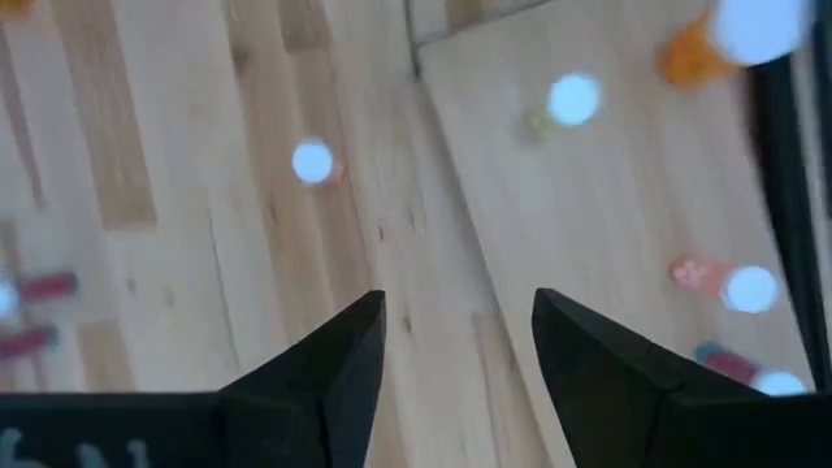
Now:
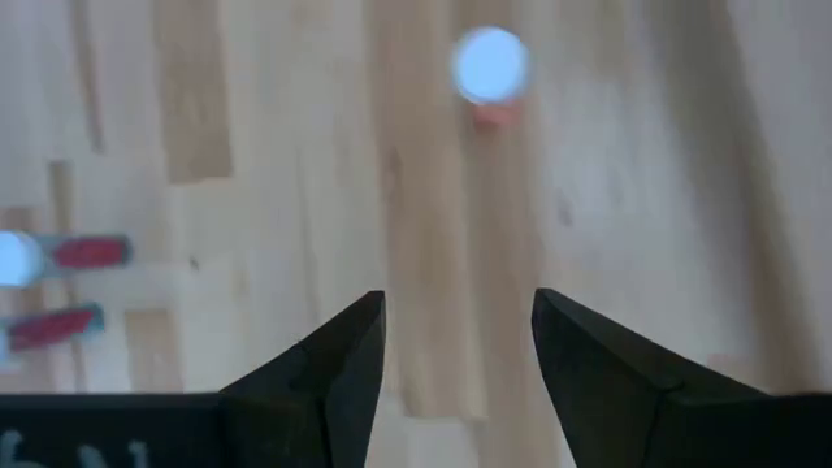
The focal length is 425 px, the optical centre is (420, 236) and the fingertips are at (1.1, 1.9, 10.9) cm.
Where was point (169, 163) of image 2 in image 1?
[103, 213]
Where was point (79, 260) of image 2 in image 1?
[39, 293]
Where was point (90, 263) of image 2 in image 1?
[47, 294]
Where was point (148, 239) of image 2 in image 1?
[91, 272]
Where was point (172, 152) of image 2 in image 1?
[105, 206]
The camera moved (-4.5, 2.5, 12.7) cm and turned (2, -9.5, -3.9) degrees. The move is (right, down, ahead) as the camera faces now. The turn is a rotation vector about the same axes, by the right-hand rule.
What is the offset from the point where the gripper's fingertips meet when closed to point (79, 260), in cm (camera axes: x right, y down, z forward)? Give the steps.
In image 1: (39, 293)
Lens distortion: small
With the camera's turn undone = (39, 293) rotated by (-2, 9.5, 3.9) degrees = (146, 280)
Parallax in x = 146 - 79 = 67 px
Pixels from centre = 146 - 420 = -274 px
Depth = (focal length * move right - pixels from centre * move ahead) / parallax = (425 * (-4.5) - (-274) * 12.7) / 67 = (-1912.5 - (-3479.8)) / 67 = 1567.3 / 67 = 23.4 cm
Right of the camera ≈ -19.0 cm
Down from the camera ≈ 1.4 cm
Offset = (right, down, depth) - fingertips = (-19.0, 1.4, 23.4) - (1.1, 1.9, 10.9) = (-20.1, -0.5, 12.5) cm
If I closed now, would that point be between the fingertips? no
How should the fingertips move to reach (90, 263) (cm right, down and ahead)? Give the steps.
In image 1: (47, 294)
Lens distortion: small
With the camera's turn undone = (47, 294) rotated by (-2, 9.5, 3.9) degrees = (153, 281)
Parallax in x = 153 - 90 = 63 px
Pixels from centre = 153 - 420 = -267 px
Depth = (focal length * move right - pixels from centre * move ahead) / parallax = (425 * (-4.5) - (-267) * 12.7) / 63 = (-1912.5 - (-3390.9)) / 63 = 1478.4 / 63 = 23.5 cm
Right of the camera ≈ -18.5 cm
Down from the camera ≈ 1.5 cm
Offset = (right, down, depth) - fingertips = (-18.5, 1.5, 23.5) - (1.1, 1.9, 10.9) = (-19.6, -0.4, 12.6) cm
If I closed now, would that point be between the fingertips? no
